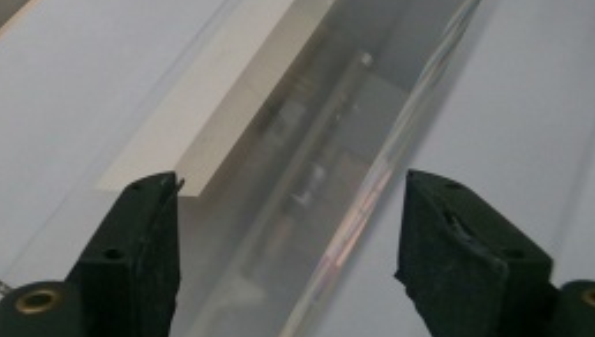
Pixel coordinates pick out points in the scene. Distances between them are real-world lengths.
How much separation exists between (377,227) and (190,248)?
9.1 cm

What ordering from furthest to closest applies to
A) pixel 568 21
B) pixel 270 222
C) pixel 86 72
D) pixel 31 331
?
pixel 86 72
pixel 568 21
pixel 270 222
pixel 31 331

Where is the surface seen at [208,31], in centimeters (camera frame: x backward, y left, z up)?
(-35.0, 6.3, 9.6)

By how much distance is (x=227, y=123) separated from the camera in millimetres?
290

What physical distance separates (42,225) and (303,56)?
0.609 feet

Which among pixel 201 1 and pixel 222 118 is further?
pixel 201 1

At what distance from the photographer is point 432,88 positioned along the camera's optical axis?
270 millimetres

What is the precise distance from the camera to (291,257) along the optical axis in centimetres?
23.0

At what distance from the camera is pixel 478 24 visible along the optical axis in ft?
0.948

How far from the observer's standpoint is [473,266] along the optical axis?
0.258 feet

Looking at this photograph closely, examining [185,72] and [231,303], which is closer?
[231,303]

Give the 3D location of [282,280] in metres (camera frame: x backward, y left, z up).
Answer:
(-0.224, 0.007, -0.050)

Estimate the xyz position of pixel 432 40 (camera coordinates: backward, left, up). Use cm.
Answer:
(-29.0, -7.4, 7.1)

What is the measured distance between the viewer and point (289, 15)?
33.5cm

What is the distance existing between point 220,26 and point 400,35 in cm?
12.5

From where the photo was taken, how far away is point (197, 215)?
257 millimetres

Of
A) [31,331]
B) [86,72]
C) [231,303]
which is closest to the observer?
[31,331]

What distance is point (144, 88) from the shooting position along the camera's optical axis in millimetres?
331

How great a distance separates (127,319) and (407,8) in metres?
0.281

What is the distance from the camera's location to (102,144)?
0.309m

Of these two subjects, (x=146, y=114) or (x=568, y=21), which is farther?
(x=146, y=114)

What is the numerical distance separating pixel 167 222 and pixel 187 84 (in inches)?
9.63

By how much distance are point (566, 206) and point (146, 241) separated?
7.92 inches
